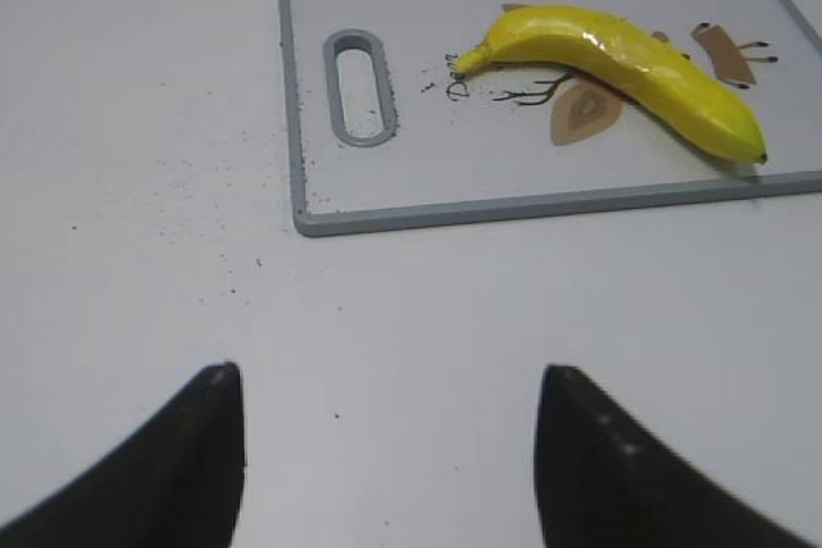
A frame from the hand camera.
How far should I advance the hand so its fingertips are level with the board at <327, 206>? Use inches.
11.6in

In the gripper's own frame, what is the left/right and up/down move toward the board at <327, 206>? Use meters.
left: 0.032m, down: 0.066m

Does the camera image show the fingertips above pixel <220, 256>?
no

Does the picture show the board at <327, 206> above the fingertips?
yes

